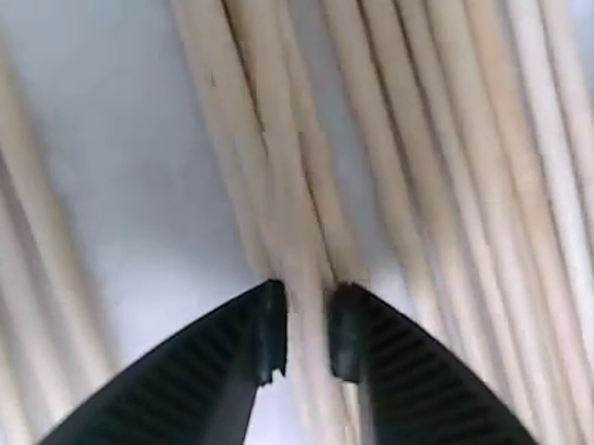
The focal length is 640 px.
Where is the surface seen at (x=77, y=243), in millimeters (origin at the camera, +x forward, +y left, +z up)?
(129, 44, -4)

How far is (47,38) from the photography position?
4.65 inches

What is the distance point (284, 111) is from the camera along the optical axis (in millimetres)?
124

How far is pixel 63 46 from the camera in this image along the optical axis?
0.119 meters

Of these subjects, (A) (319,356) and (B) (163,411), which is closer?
(B) (163,411)

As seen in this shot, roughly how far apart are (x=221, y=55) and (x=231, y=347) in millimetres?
54

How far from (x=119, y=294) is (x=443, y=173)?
0.071 meters

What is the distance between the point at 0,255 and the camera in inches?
4.91

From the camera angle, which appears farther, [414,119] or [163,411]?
[414,119]

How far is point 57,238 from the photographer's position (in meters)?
0.126

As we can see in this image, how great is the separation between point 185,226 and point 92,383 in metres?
0.038

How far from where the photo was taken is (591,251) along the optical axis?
141 mm

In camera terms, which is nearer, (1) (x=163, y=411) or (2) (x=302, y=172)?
(1) (x=163, y=411)

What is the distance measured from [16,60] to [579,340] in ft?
0.435

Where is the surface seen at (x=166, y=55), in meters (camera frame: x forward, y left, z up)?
(0.121, 0.025, 0.032)

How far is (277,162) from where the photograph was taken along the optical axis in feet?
0.415

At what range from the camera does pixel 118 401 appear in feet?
0.316

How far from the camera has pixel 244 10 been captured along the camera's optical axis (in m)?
0.119

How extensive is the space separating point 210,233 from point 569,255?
0.079 meters

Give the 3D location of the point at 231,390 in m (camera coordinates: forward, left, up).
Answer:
(0.105, 0.010, -0.027)
